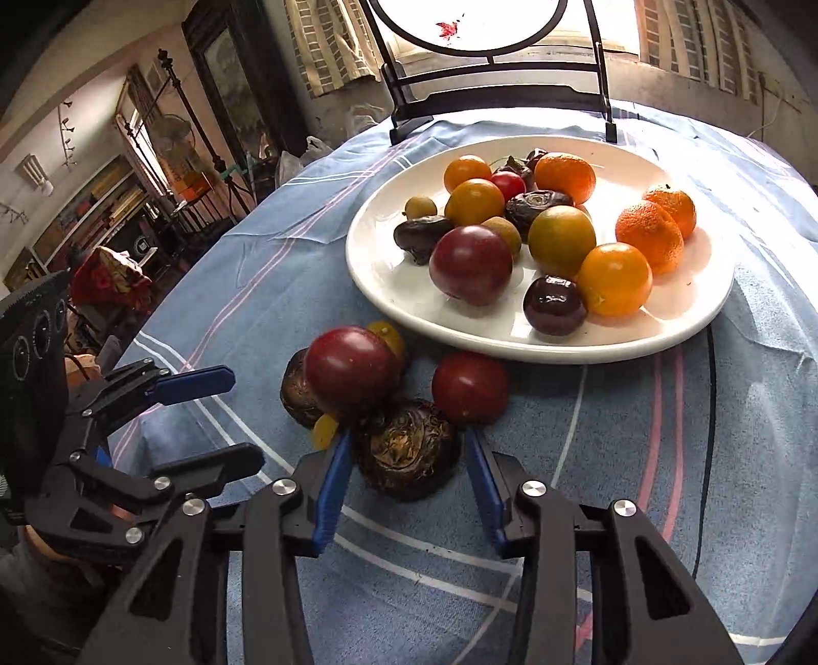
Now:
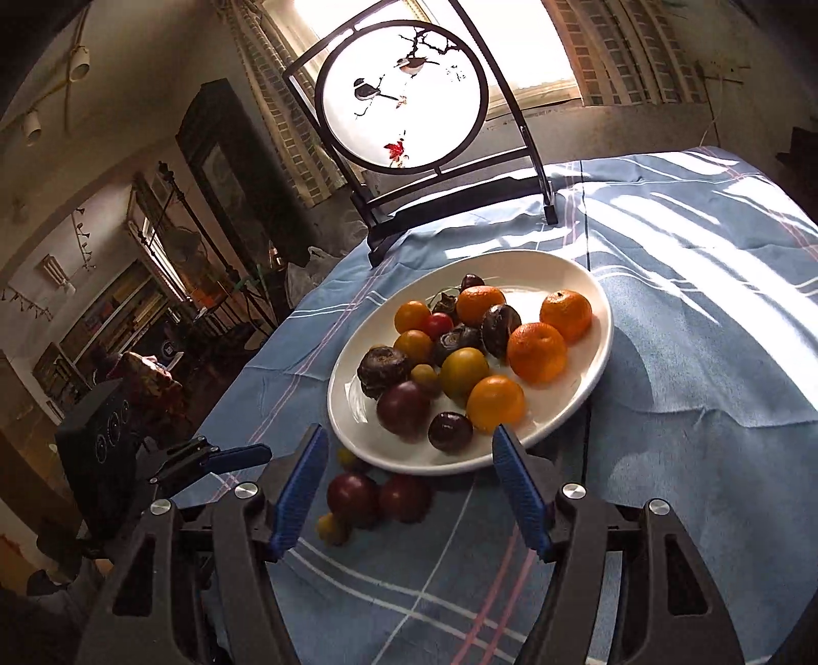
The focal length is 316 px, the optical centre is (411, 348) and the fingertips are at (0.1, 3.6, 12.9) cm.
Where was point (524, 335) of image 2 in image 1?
[645, 210]
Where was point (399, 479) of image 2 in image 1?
[467, 359]
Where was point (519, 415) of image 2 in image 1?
[644, 302]
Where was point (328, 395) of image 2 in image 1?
[347, 246]
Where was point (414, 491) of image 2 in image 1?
[497, 379]
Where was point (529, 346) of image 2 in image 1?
[654, 224]
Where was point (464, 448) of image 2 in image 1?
[573, 332]
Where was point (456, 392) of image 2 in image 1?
[552, 258]
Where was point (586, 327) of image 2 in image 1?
[691, 232]
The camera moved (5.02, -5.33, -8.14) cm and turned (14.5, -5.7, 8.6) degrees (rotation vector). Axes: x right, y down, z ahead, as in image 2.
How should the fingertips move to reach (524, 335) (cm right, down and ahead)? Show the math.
In image 1: (645, 210)
Lens distortion: too large to triangulate
Depth by eye: about 21.0 cm
Right of the camera: about 7.9 cm
Down from the camera: about -0.9 cm
From the fingertips = (right, down, depth) - fingertips = (7.9, -0.9, 21.0) - (0.1, 3.6, 12.9) = (7.8, -4.5, 8.1) cm
Between the fingers? no
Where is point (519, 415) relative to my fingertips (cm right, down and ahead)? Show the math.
In image 1: (644, 302)
Lens distortion: too large to triangulate
Depth by eye: about 19.2 cm
Right of the camera: about 7.0 cm
Down from the camera: about 4.3 cm
From the fingertips = (right, down, depth) - fingertips = (7.0, 4.3, 19.2) - (0.1, 3.6, 12.9) = (6.9, 0.7, 6.3) cm
Between the fingers? no
